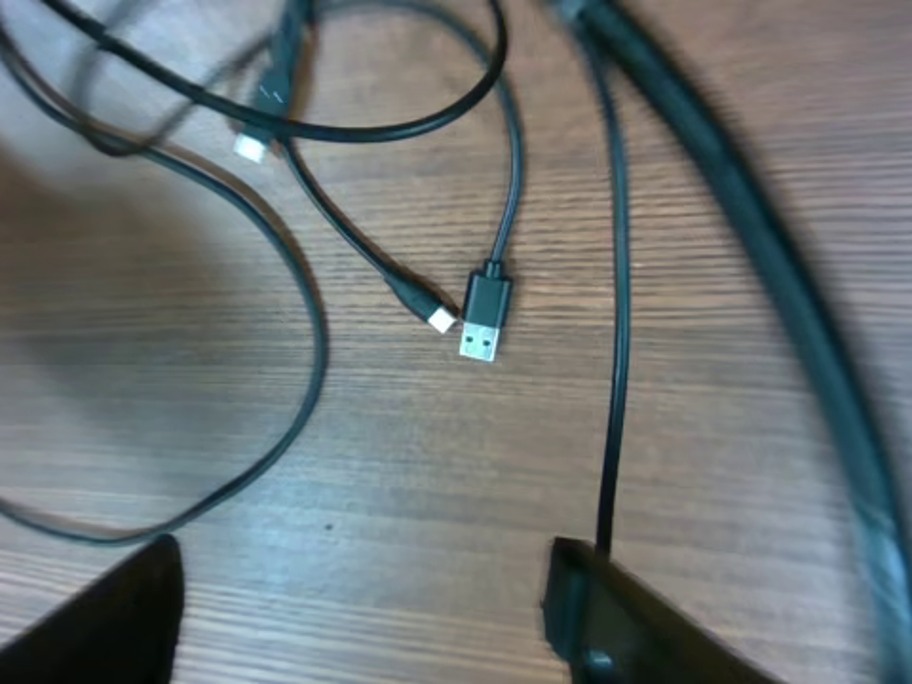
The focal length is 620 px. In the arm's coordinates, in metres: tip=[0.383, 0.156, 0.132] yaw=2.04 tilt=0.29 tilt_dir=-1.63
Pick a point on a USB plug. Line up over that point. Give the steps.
USB plug: pixel (487, 301)
Where the gripper would land: (468, 336)
Offset right in the image ~ 0.005 m
Offset up in the image ~ 0.013 m
Image right, in the arm's axes = (cos(yaw), sin(yaw)) = (cos(2.04), sin(2.04)) = (-0.452, 0.892)
Image up, in the arm's axes = (-sin(yaw), cos(yaw)) = (-0.892, -0.452)
Move = offset right * image right + offset up * image up = 0.005 * (-0.452, 0.892) + 0.013 * (-0.892, -0.452) = (-0.014, -0.001) m
New position = tip + move = (0.383, 0.156) + (-0.014, -0.001) = (0.369, 0.155) m
Length of the move = sqrt((-0.014)**2 + (-0.001)**2) = 0.014 m
Lined up already (within 0.02 m)? 0.014 < 0.02, so yes
